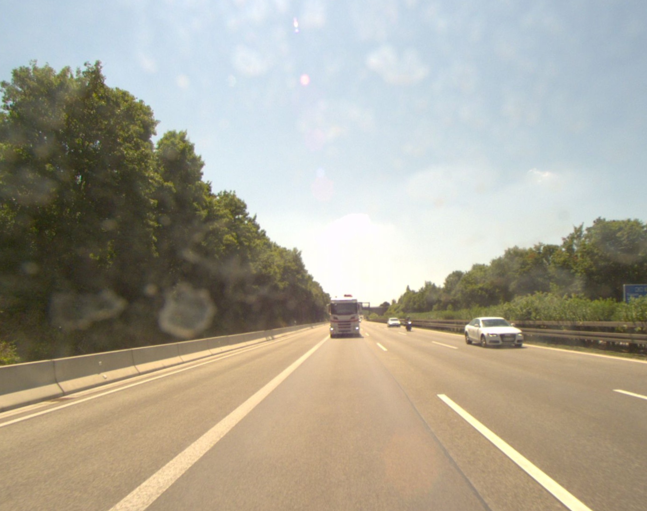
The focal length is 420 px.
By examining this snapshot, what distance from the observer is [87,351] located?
16006mm

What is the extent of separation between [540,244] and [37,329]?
257 feet

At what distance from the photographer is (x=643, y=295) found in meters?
43.0

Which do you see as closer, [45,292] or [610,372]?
[610,372]

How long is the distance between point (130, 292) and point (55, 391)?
14844mm

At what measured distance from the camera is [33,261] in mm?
16933

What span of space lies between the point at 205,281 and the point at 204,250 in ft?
31.9

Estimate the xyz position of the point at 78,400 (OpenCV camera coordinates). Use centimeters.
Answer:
(-559, 336, 962)

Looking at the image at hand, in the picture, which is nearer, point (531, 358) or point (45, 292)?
point (531, 358)

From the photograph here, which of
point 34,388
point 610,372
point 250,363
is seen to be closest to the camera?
point 34,388

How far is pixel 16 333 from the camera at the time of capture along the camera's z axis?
1438 cm

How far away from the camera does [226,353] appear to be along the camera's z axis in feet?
72.1

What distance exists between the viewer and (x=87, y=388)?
10461 millimetres

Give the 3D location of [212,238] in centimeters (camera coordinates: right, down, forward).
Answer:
(-815, -106, 3252)

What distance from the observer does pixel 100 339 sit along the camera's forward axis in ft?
59.5

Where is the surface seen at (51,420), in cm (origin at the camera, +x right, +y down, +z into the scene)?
(-496, 303, 764)

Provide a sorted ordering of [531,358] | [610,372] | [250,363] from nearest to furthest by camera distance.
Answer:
1. [610,372]
2. [531,358]
3. [250,363]

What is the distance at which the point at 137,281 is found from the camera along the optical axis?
23655 mm

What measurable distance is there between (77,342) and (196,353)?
4405 mm

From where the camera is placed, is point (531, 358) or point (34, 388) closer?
point (34, 388)

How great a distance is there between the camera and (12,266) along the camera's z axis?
15942mm

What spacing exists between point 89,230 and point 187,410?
12.9m

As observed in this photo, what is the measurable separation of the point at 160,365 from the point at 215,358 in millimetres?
4862
